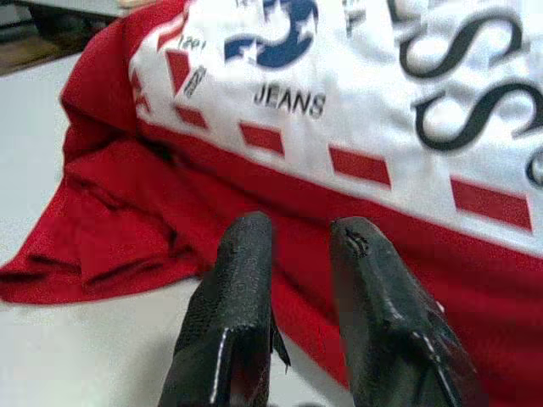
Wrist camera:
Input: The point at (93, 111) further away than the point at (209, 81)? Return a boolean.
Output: True
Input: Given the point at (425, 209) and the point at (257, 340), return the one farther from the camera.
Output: The point at (425, 209)
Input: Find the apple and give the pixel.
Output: I can't answer that: there isn't an apple in the photo.
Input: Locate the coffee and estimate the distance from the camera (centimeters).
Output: I don't see the coffee anywhere in the frame.
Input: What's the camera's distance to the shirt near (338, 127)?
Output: 14.6 cm
